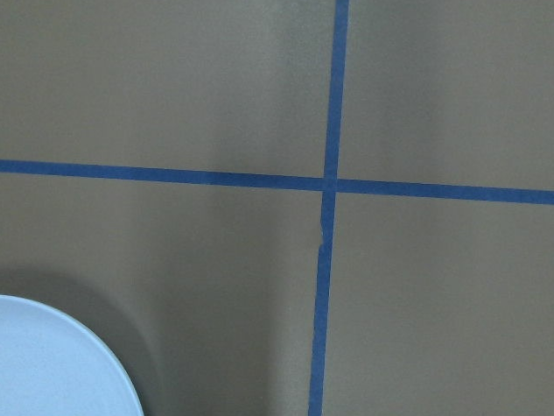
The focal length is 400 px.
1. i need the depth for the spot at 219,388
302 mm
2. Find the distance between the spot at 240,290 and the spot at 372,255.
101 mm
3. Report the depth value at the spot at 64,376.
303 mm
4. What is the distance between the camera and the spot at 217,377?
303 mm
